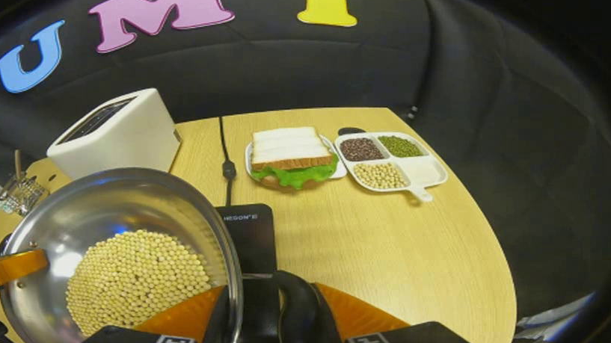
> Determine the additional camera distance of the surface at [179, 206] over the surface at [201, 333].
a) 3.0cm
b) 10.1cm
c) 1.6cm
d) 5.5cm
b
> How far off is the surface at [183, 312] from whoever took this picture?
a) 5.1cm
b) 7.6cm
b
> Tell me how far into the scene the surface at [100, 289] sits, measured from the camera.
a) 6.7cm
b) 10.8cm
b
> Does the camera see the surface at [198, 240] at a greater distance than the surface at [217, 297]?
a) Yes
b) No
a
